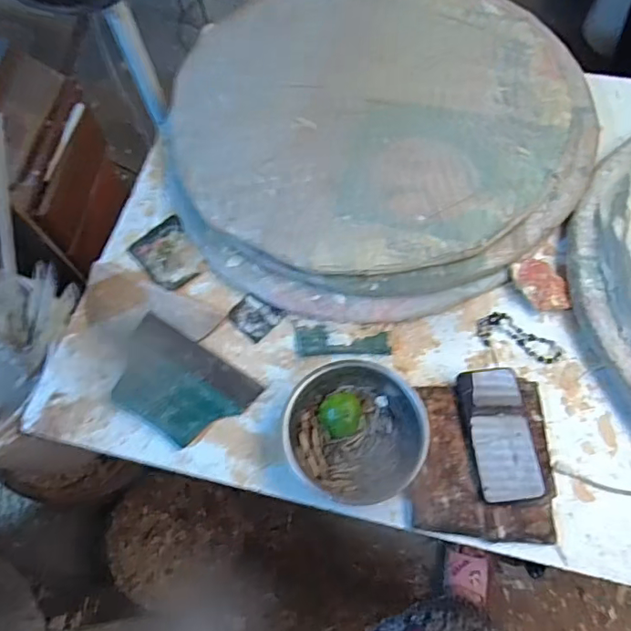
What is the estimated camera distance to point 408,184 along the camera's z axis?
0.751 metres

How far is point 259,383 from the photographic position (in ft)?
2.297

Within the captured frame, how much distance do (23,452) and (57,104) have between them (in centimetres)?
77.7

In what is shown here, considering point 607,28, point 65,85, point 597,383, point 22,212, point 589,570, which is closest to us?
point 589,570

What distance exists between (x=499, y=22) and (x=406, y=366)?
615 mm

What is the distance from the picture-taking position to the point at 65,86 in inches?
48.58

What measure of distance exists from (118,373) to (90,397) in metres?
0.047

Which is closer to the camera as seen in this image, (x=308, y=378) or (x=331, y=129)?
(x=308, y=378)

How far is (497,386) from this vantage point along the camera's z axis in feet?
2.167

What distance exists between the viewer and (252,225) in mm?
731

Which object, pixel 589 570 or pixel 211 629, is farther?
pixel 211 629

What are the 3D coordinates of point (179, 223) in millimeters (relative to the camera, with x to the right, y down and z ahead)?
(-211, -141, 806)

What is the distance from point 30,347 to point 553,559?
2.626 feet

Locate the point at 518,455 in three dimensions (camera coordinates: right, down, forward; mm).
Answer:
(246, 170, 630)

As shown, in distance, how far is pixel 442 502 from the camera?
24.09 inches

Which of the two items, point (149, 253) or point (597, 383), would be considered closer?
point (597, 383)

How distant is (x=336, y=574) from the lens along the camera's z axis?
122.4cm

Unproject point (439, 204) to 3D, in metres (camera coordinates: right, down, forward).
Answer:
(0.174, -0.156, 0.738)

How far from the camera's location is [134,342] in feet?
2.354

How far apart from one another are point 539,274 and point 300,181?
1.173 ft

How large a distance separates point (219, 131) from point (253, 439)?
459 mm

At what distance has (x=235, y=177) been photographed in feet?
2.499

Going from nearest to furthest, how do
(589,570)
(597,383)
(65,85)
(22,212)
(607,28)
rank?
(589,570)
(597,383)
(22,212)
(65,85)
(607,28)
